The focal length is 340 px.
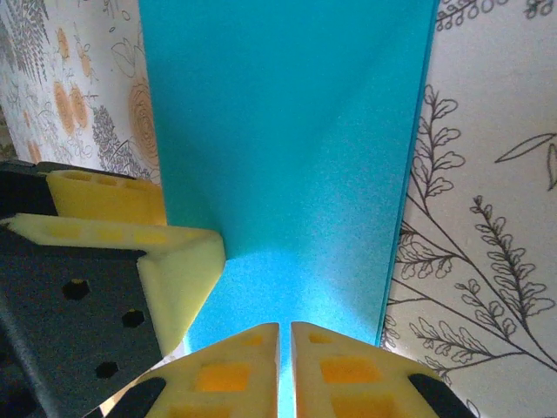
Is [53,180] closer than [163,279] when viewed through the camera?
No

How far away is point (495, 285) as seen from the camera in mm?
69

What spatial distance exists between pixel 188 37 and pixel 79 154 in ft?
0.675

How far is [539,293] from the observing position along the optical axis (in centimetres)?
6.3

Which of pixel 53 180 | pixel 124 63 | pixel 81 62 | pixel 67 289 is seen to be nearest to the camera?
pixel 67 289

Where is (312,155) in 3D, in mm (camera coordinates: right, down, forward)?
(8, -15, 93)

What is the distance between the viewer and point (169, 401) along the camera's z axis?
5.6 centimetres

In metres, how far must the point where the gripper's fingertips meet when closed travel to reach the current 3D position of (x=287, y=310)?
0.027

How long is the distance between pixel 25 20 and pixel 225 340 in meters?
0.326

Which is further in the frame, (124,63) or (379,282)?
(124,63)

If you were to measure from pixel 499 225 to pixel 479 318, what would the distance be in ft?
0.072

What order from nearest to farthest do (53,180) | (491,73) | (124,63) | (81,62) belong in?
(491,73), (53,180), (124,63), (81,62)

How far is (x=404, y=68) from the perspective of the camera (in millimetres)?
69

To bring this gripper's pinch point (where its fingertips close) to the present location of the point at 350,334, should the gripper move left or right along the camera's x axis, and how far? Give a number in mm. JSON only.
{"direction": "right", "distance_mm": 20}

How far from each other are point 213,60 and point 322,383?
93 millimetres

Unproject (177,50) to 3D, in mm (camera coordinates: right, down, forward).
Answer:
(-34, -51, 110)

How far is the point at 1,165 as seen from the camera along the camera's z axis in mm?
129

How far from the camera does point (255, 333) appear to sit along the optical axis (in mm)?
82

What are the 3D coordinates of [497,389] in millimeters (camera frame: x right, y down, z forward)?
(48, 40, 75)

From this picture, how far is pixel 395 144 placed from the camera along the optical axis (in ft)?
0.248

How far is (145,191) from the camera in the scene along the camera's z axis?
0.148 meters

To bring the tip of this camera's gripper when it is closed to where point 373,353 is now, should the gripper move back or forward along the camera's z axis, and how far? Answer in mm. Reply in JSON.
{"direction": "back", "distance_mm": 22}

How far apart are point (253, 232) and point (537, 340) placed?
81mm

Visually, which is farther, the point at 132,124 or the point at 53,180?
the point at 132,124

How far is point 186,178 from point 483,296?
0.328 ft

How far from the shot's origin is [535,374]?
68 millimetres

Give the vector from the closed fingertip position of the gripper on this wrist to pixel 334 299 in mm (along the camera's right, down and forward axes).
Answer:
(15, -8, 10)
